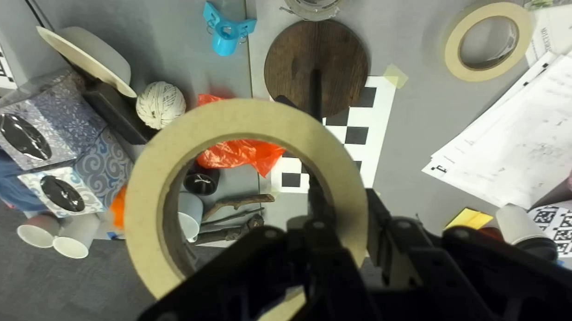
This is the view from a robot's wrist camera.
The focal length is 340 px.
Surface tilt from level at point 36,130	1°
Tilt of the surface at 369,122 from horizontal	1°
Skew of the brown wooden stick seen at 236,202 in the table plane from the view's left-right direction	22°
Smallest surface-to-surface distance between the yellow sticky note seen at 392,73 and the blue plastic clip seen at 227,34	23 centimeters
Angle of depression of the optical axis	52°
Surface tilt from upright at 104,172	4°
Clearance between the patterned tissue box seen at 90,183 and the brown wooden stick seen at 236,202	19 centimeters
